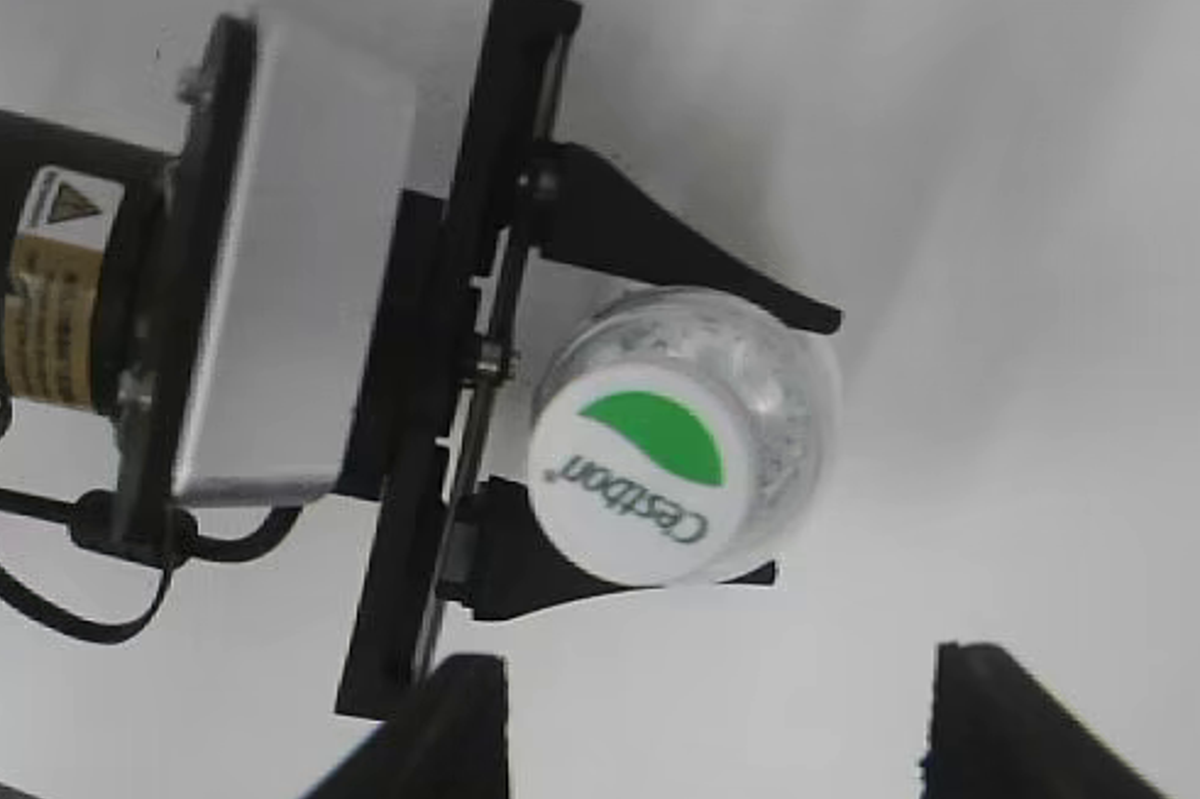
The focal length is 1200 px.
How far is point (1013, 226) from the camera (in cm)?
31.6
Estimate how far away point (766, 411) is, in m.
0.218
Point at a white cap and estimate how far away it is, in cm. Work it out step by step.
Location: (643, 453)
Endpoints: (641, 362), (641, 585)
Size in the image = 585 - 362 = 223 px
Physical size: about 3.0 cm
Distance from the camera = focal length * physical size / size in the image = 1200 * 3.0 / 223 = 16.1 cm
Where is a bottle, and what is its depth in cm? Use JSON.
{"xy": [687, 409], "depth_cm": 16.1}
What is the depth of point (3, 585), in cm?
27.2
